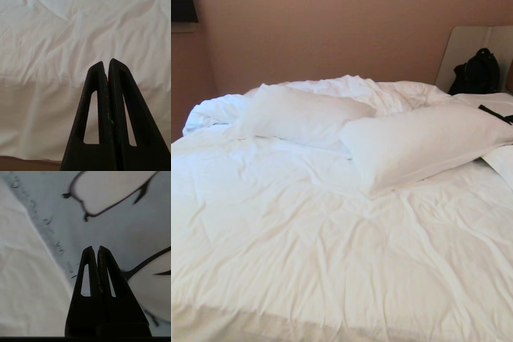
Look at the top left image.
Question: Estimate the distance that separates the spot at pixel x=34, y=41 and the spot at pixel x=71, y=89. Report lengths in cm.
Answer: Approximately 12.1 cm.

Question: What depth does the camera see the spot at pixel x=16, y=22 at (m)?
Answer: I'd say 0.508 m.

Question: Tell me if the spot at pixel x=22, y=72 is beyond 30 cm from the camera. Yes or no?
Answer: yes

